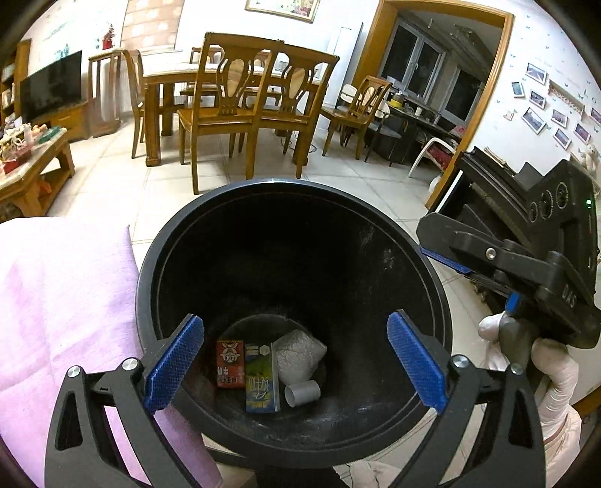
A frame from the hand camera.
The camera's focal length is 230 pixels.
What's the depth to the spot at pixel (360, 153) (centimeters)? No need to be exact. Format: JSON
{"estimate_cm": 268}

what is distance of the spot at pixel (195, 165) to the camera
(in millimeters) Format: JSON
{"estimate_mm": 1310}

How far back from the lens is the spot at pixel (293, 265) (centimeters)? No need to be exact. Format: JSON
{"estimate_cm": 36}

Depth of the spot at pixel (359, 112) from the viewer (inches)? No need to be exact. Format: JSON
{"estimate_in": 90}

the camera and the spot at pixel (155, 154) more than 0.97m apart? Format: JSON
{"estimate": true}

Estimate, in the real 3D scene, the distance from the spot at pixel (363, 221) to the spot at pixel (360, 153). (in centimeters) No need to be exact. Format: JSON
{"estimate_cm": 277}

